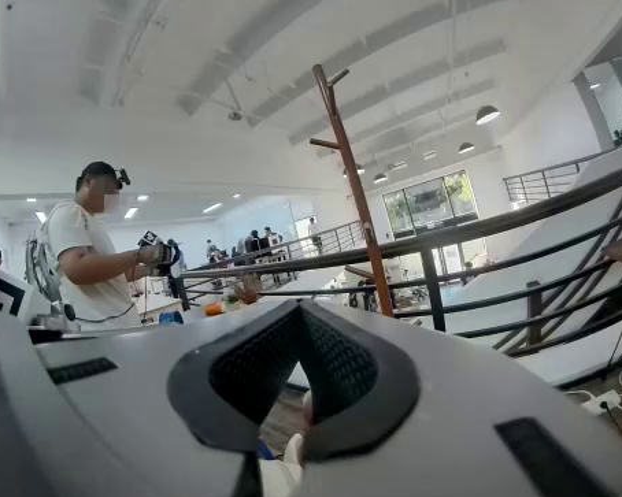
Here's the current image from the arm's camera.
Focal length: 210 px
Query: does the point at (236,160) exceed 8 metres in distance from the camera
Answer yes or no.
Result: No
